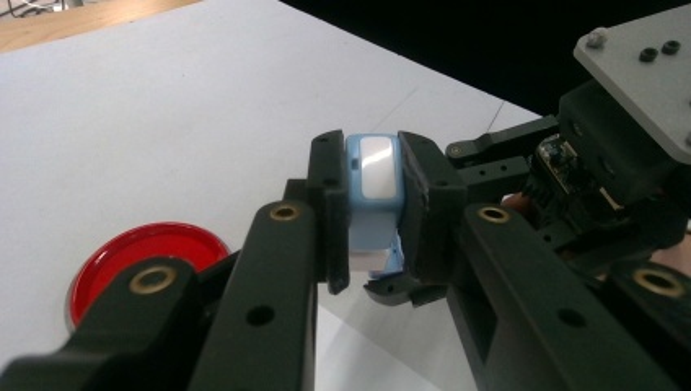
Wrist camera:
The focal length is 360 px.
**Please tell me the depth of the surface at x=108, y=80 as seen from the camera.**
306 mm

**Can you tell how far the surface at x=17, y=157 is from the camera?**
234 mm

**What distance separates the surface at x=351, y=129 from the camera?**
328 mm

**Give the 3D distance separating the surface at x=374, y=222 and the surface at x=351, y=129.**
238 mm

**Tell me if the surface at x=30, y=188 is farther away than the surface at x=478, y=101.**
No

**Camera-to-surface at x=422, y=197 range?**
84 mm

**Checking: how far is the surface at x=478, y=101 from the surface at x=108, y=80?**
378 mm

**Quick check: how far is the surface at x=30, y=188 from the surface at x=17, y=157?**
32 mm

